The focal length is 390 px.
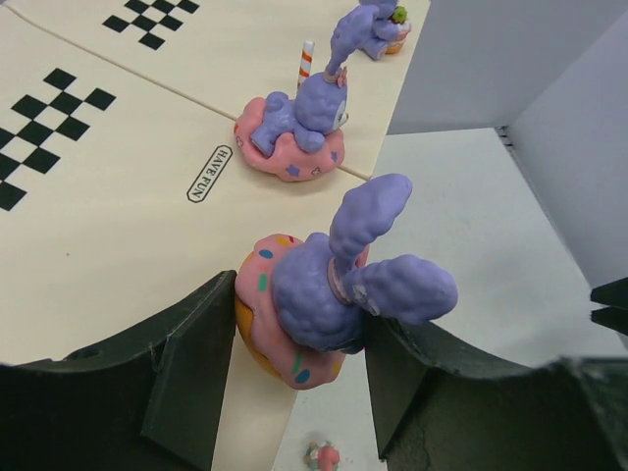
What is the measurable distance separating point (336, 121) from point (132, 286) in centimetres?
11.9

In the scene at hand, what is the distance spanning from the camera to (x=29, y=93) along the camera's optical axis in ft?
0.640

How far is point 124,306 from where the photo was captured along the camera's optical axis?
165 millimetres

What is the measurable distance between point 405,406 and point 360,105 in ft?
0.691

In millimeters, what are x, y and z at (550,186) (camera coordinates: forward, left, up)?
(961, -601, 133)

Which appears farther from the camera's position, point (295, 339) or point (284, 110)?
point (284, 110)

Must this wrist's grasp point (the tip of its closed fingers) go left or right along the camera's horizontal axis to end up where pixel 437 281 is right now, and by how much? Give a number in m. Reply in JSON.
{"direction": "right", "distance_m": 0.032}

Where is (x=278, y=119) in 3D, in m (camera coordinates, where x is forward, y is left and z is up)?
(0.191, 0.017, 0.060)

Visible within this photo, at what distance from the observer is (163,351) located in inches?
3.11

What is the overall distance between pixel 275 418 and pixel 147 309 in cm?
7.2

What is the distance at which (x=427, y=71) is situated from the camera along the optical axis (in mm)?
772

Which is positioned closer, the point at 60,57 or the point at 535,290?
the point at 60,57

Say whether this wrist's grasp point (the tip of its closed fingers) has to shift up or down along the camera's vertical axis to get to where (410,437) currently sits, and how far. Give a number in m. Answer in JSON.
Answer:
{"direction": "down", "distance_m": 0.023}

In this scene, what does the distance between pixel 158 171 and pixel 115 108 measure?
4.6cm

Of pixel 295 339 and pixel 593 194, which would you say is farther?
pixel 593 194

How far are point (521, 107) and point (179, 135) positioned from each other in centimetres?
102.9

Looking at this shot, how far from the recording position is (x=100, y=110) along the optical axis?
0.202 metres

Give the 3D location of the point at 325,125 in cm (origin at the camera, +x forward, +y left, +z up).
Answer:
(18.0, -0.6, 5.3)

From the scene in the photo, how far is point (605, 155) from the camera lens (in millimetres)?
834

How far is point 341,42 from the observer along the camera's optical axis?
15.4 cm

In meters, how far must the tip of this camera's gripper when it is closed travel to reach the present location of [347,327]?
0.037

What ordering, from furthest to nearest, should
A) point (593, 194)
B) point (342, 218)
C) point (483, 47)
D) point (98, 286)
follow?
point (593, 194)
point (483, 47)
point (98, 286)
point (342, 218)

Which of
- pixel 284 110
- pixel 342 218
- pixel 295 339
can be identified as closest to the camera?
pixel 342 218

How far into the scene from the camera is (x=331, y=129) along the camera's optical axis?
0.599 ft

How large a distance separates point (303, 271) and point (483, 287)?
29.29 inches

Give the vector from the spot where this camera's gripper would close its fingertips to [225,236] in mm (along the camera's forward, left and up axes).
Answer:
(40, 38, 19)

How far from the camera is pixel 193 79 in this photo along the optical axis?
0.228m
